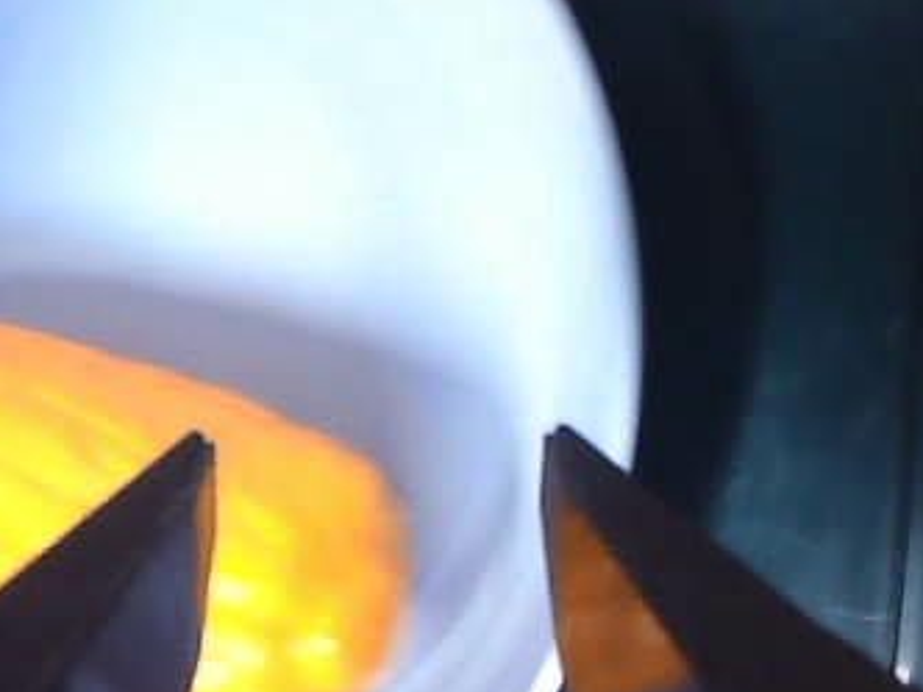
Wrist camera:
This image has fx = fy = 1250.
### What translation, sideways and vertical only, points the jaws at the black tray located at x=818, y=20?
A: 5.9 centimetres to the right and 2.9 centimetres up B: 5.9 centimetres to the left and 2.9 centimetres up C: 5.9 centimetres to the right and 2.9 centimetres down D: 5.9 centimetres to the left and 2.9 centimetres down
A

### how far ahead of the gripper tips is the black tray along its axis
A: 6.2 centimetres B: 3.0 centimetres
A

